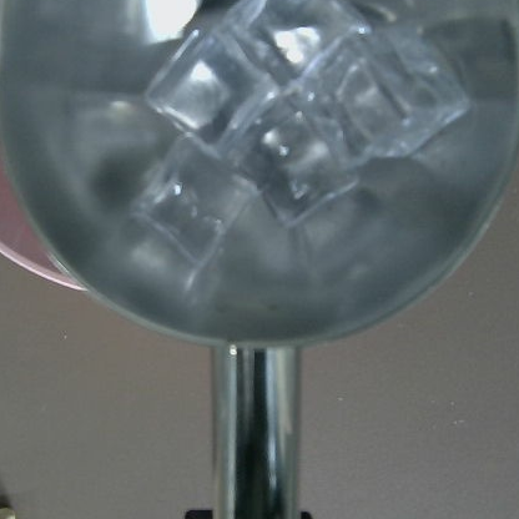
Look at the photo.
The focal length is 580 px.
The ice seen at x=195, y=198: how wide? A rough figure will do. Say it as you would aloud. two centimetres
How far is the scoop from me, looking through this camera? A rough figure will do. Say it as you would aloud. fourteen centimetres
